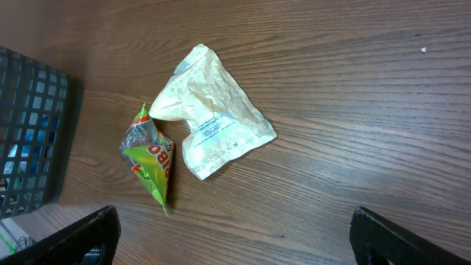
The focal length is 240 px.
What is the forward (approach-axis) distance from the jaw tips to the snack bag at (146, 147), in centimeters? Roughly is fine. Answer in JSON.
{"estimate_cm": 27}
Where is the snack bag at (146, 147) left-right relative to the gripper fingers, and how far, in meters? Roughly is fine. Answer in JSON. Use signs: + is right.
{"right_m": -0.14}
